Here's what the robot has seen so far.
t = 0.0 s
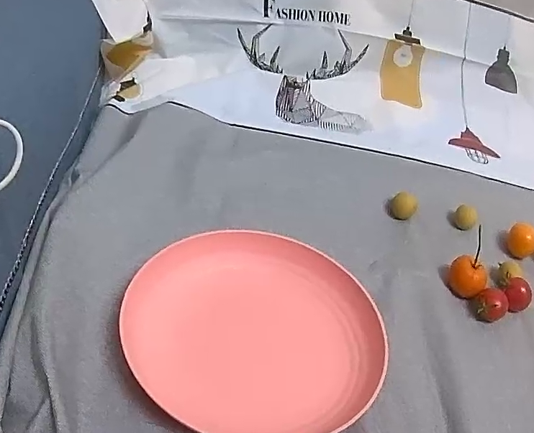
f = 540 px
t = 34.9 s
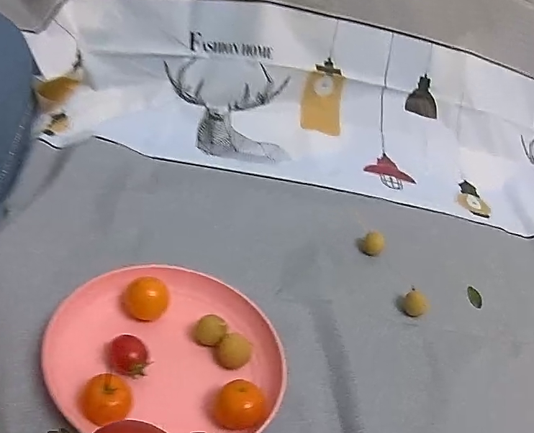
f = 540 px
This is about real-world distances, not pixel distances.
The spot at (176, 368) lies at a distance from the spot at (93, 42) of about 0.510 metres.
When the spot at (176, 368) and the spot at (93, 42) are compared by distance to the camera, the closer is the spot at (176, 368).
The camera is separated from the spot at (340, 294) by 0.561 metres.
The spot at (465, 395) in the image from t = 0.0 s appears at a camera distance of 0.396 metres.
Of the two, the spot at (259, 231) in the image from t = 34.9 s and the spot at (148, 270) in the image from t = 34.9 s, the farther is the spot at (259, 231) in the image from t = 34.9 s.
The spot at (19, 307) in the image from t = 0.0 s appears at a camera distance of 0.355 metres.
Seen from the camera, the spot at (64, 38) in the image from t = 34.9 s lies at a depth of 0.652 metres.
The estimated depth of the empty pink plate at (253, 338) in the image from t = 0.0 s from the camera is 0.396 metres.
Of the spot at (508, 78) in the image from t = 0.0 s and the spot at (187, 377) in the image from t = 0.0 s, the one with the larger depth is the spot at (508, 78) in the image from t = 0.0 s.
